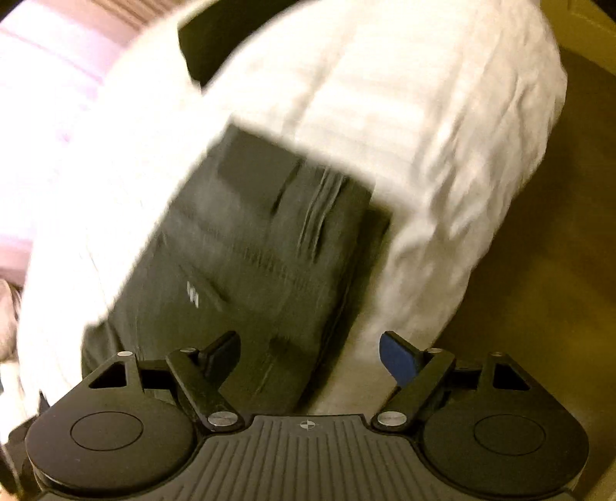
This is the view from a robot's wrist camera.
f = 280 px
direct distance point 494,145–the yellowish floor at 539,269: 63 cm
the white bed sheet at 385,115 depth from viewpoint: 20 cm
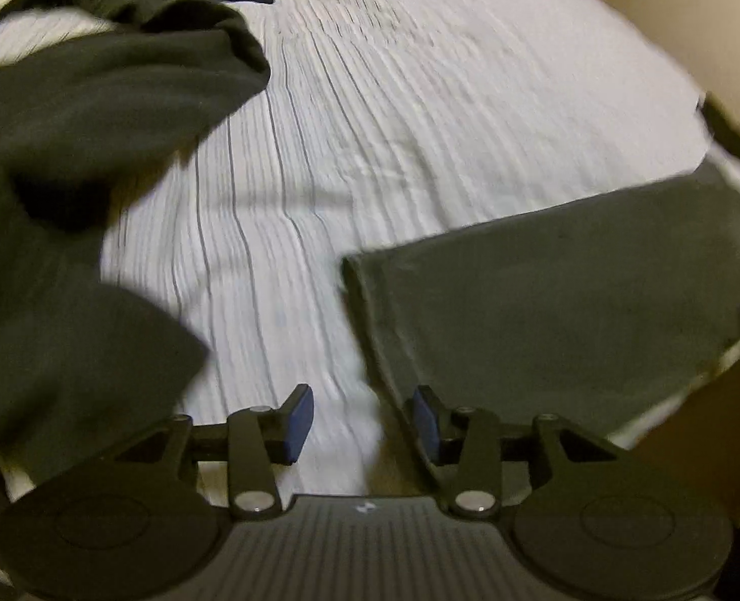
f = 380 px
direct distance point 464,507–point 447,443: 3 cm
point 243,477 depth from viewpoint: 7 cm
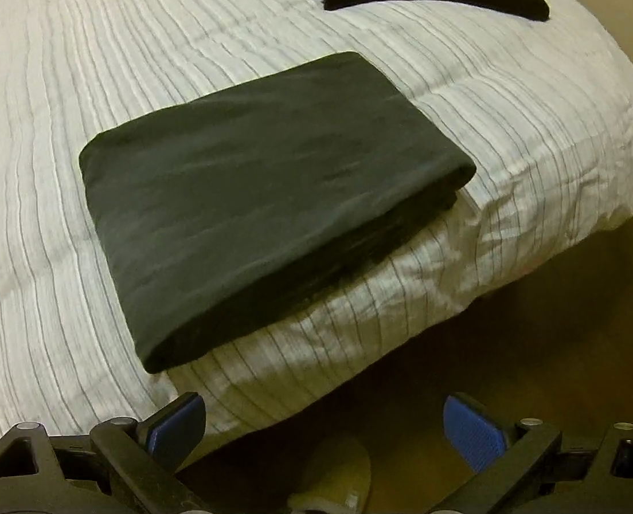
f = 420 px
direct distance point 617,201–the dark grey folded garment at 259,191: 42 cm
point 488,303 depth from viewpoint: 95 cm
